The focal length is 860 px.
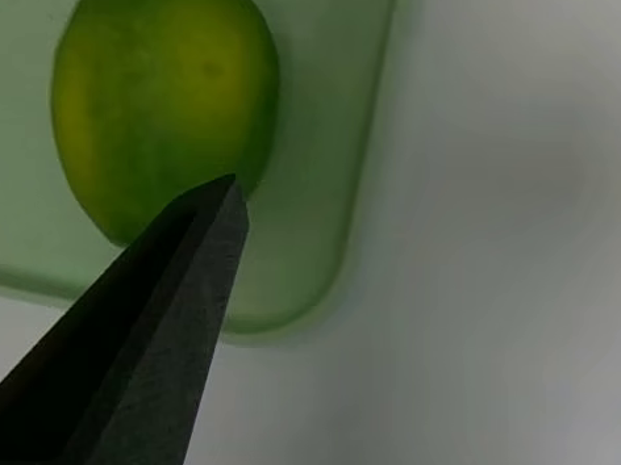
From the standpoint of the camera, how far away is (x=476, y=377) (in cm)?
27.1

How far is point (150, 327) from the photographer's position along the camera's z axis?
93 millimetres

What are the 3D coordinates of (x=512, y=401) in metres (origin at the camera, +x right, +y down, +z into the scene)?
(0.065, 0.055, 0.268)

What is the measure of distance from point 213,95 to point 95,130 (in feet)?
0.103

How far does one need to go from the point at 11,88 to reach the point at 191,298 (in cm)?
23.7

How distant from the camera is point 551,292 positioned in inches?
10.51

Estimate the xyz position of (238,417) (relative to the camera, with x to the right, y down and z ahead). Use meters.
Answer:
(-0.022, 0.061, 0.291)

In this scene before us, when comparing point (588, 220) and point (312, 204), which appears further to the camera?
point (312, 204)

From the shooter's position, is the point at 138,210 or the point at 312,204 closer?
the point at 138,210

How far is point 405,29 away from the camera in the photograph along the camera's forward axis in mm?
284

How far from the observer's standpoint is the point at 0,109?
318mm

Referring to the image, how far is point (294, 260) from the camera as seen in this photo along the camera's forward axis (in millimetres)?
288

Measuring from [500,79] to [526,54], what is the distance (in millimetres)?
12

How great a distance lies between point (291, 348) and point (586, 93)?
0.128m

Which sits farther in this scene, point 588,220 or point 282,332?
point 282,332

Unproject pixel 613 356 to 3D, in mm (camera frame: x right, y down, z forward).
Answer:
(96, 40, 260)

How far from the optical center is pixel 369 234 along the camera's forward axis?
28.4 cm

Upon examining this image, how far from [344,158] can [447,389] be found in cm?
8.3

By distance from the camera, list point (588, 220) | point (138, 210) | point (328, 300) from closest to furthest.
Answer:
point (138, 210), point (588, 220), point (328, 300)

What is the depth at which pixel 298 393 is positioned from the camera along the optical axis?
28.7cm

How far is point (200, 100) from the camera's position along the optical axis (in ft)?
0.780

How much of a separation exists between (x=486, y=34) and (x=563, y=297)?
0.298ft

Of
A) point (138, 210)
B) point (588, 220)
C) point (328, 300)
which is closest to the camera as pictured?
point (138, 210)
